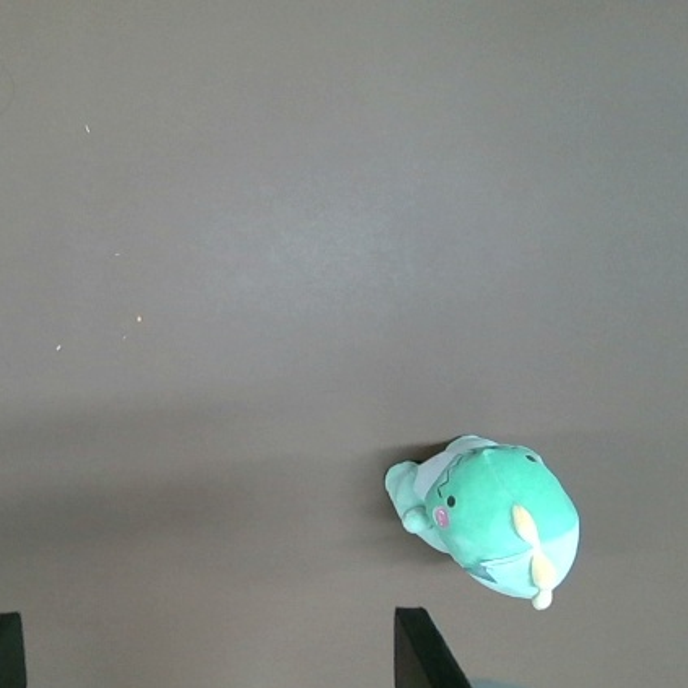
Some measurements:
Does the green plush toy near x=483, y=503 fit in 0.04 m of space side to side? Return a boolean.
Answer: False
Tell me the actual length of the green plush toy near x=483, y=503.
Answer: 0.141 m
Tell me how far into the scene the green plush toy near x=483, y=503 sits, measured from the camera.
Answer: 0.443 m
